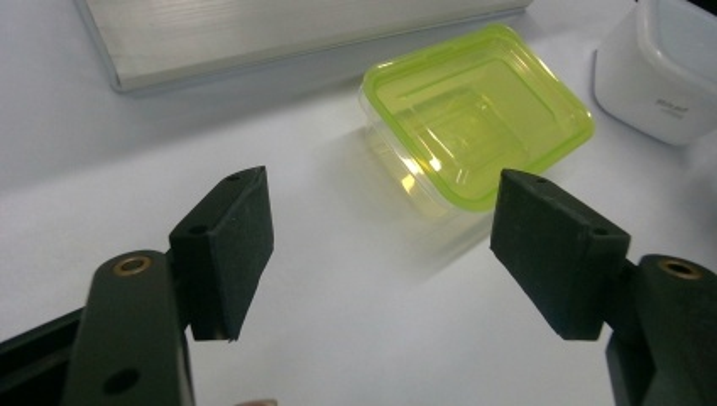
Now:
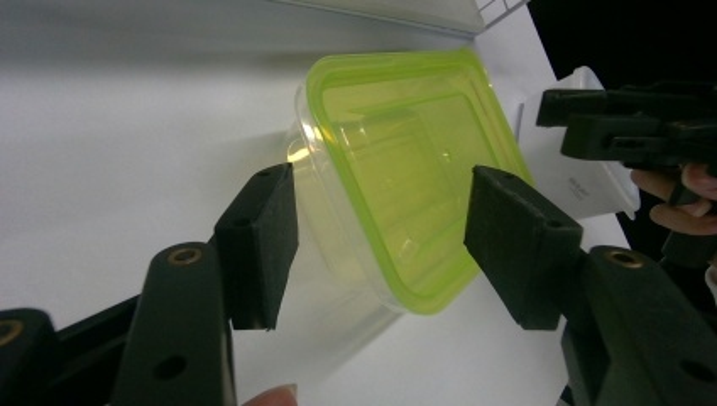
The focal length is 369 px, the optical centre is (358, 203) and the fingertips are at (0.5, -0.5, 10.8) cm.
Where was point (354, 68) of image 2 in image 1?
[395, 68]
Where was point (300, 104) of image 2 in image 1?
[364, 104]
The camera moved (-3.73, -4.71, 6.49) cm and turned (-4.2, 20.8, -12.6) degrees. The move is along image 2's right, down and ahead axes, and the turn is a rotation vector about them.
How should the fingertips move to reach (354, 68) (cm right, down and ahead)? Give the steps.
In image 1: (395, 68)
Lens distortion: small
Corrected for the turn = (395, 68) rotated by (4.2, -20.8, 12.6) degrees = (293, 31)
Parallax in x = 293 − 354 = -61 px
Pixels from centre = 293 − 358 = -65 px
Depth = (focal length × move right − pixels from centre × move ahead) / parallax = (369 × (-3.73) − (-65) × 6.49) / (-61) = (-1376.37 − (-421.85)) / (-61) = -954.52 / (-61) = 15.6 cm
Right of the camera = (x − centre x) × depth / focal length = (354 − 358) × 15.6 / 369 = -0.2 cm
Down from the camera = (y − centre y) × depth / focal length = (68 − 203) × 15.6 / 369 = -5.7 cm
From the fingertips = (right, down, depth) − fingertips = (-0.2, -5.7, 15.6) − (0.5, -0.5, 10.8) = (-0.7, -5.2, 4.8) cm
Would closing now pinch that exact spot? no
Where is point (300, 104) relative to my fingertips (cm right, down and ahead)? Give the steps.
In image 1: (364, 104)
Lens distortion: small
Corrected for the turn = (364, 104) rotated by (4.2, -20.8, 12.6) degrees = (251, 57)
Parallax in x = 251 − 300 = -49 px
Pixels from centre = 251 − 358 = -107 px
Depth = (focal length × move right − pixels from centre × move ahead) / parallax = (369 × (-3.73) − (-107) × 6.49) / (-49) = (-1376.37 − (-694.43)) / (-49) = -681.94 / (-49) = 13.9 cm
Right of the camera = (x − centre x) × depth / focal length = (300 − 358) × 13.9 / 369 = -2.2 cm
Down from the camera = (y − centre y) × depth / focal length = (104 − 203) × 13.9 / 369 = -3.7 cm
From the fingertips = (right, down, depth) − fingertips = (-2.2, -3.7, 13.9) − (0.5, -0.5, 10.8) = (-2.7, -3.2, 3.1) cm
Would closing now pinch that exact spot? no
